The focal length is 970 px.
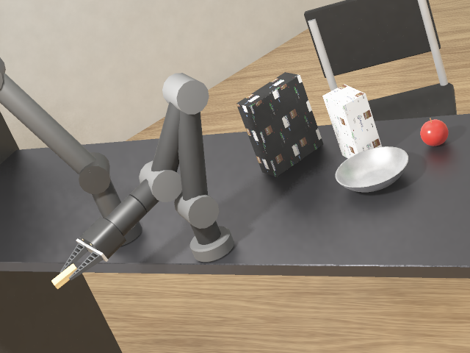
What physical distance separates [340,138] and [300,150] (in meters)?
0.12

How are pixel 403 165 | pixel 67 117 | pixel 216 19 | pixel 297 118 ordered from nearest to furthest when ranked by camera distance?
pixel 403 165
pixel 297 118
pixel 67 117
pixel 216 19

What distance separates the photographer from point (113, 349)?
3424mm

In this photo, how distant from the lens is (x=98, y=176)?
86.83 inches

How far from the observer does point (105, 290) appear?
3.92 metres

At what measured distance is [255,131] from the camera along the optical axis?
2.27 metres

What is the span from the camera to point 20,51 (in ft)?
15.61

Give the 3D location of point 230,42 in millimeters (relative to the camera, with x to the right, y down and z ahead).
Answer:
(-23, -753, 5434)

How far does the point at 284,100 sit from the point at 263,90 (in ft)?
0.18

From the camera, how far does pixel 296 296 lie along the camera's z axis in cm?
343.6

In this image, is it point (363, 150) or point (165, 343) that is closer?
point (363, 150)

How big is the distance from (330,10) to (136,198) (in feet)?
5.07

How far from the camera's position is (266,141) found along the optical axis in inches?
89.74

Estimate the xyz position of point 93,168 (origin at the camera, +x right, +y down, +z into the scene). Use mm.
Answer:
(-321, -17, 2196)

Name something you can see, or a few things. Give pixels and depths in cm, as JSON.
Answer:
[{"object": "bowl", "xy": [372, 169], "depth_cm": 218.3}]

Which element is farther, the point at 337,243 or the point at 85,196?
the point at 85,196

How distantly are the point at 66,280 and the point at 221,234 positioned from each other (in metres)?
0.35

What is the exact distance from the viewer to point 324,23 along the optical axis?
3371 mm
